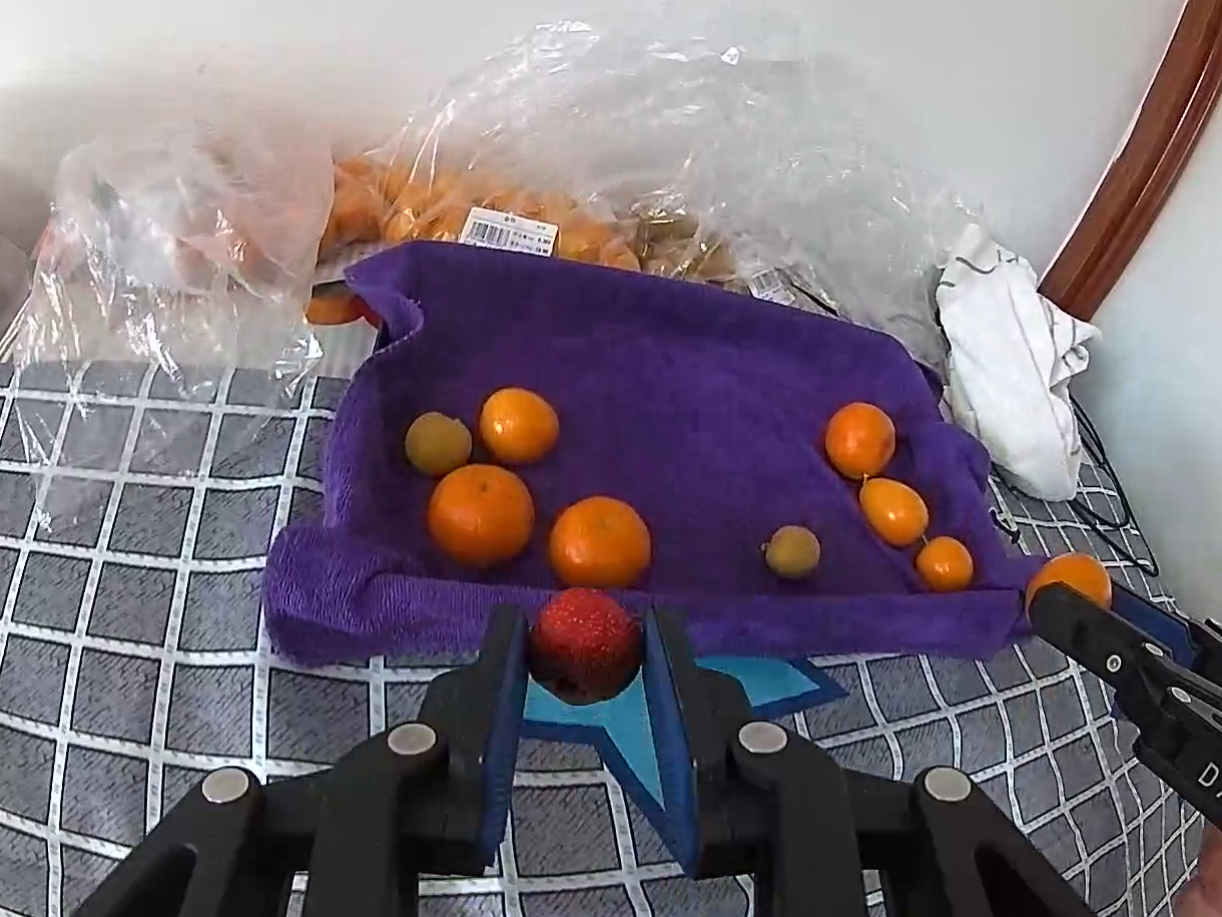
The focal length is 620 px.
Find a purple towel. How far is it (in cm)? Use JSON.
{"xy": [674, 372], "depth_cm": 34.5}
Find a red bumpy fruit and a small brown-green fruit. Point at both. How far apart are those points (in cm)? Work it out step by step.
Red bumpy fruit: at (586, 639), depth: about 11.0 cm
Small brown-green fruit: at (439, 442), depth: about 24.8 cm
Gap across the image: about 7.3 cm
Depth gap = 24.8 - 11.0 = 13.8 cm
Straight-line distance = sqrt(gap across the image^2 + depth gap^2) = sqrt(7.3^2 + 13.8^2) = 15.6 cm
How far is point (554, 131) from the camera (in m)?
0.361
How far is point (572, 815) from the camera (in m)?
0.191
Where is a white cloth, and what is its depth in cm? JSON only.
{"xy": [1010, 362], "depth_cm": 37.0}
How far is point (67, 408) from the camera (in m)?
0.218
